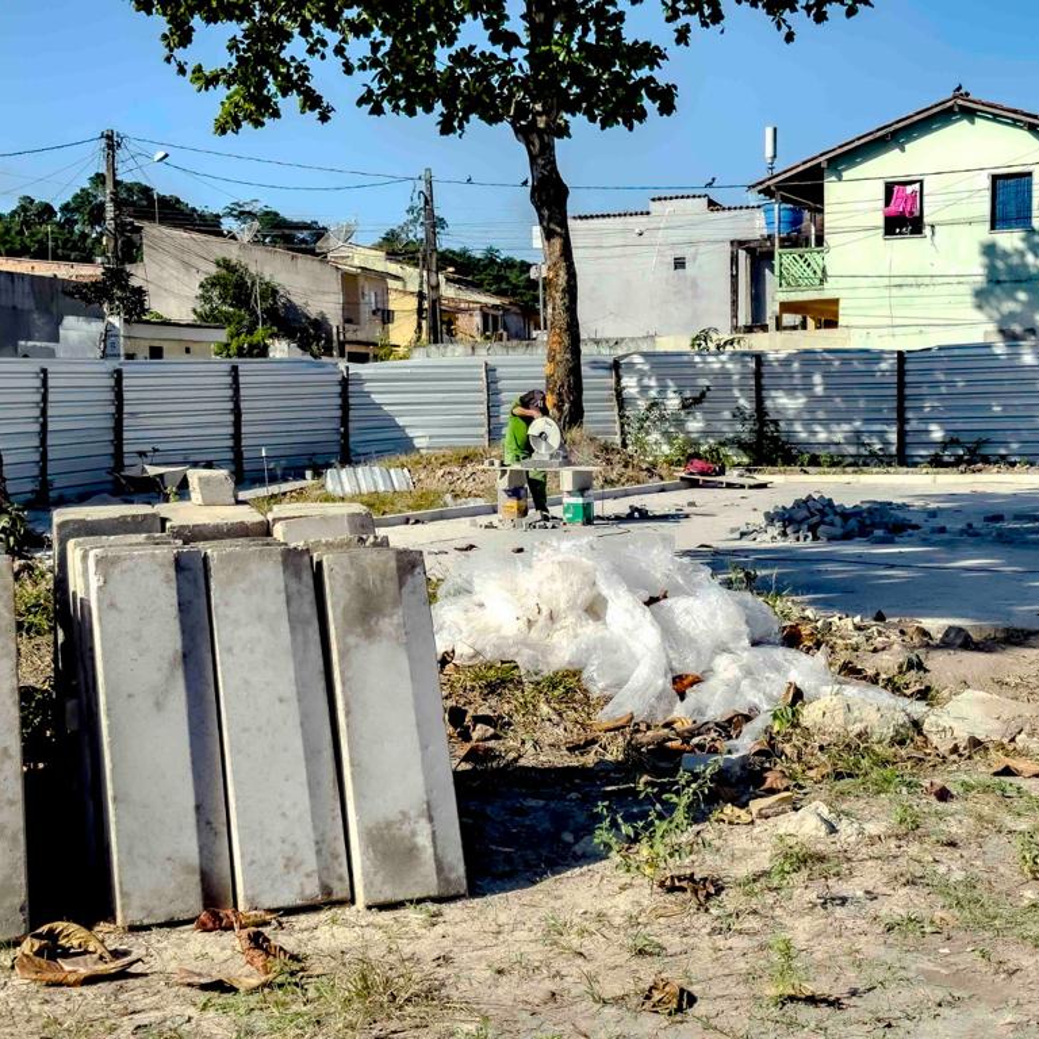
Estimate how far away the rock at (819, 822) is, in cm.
523.4
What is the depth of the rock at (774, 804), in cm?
547.3
